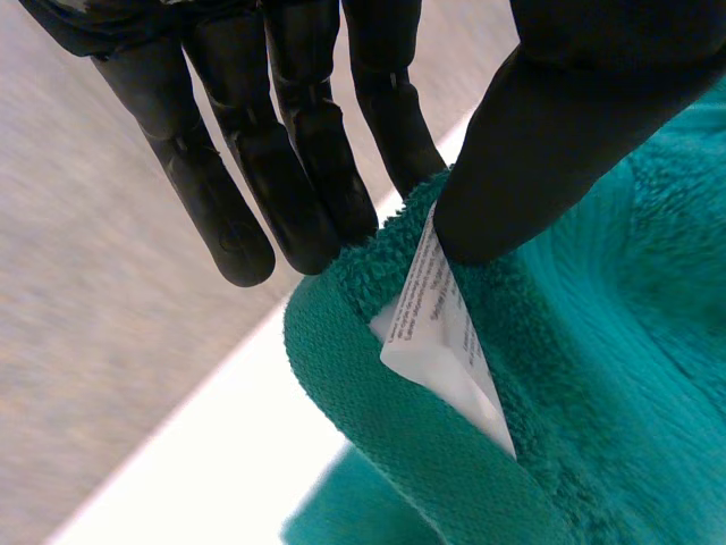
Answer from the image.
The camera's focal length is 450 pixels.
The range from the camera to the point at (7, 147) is 48 cm.
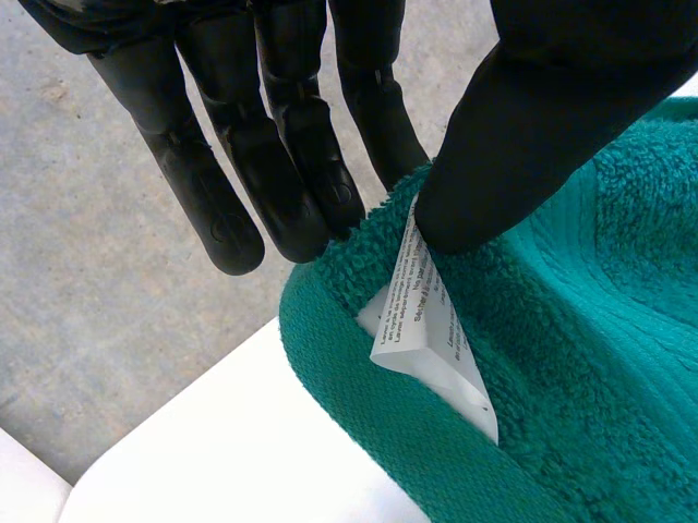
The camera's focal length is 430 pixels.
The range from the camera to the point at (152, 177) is 58 cm.
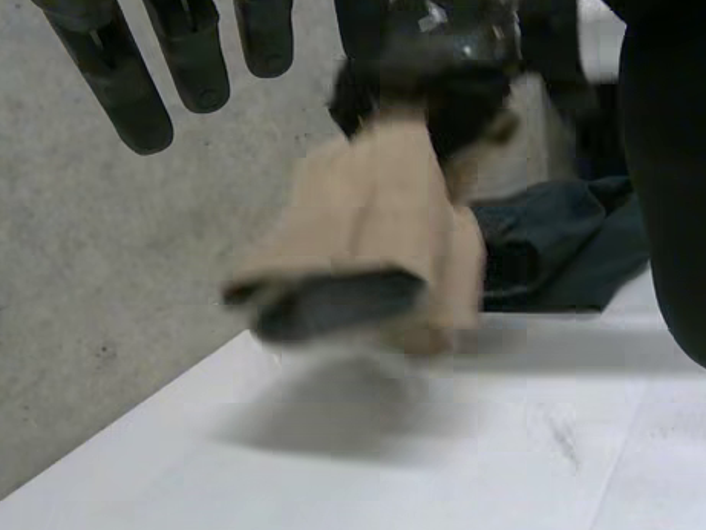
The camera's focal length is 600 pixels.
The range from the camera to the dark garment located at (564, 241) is 55 cm.
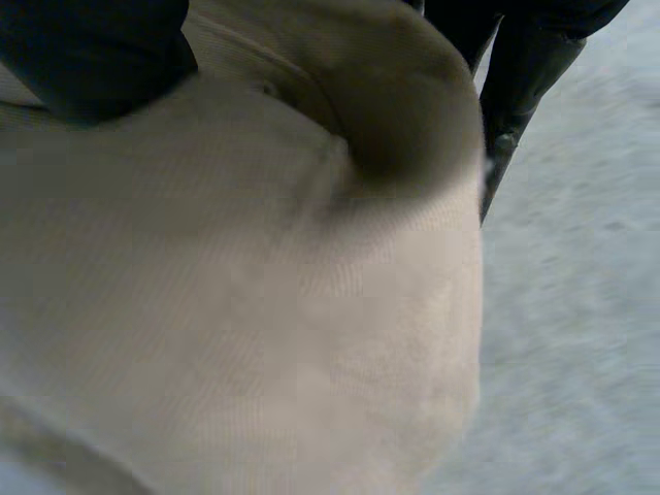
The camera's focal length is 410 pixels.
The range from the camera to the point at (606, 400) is 44 cm.
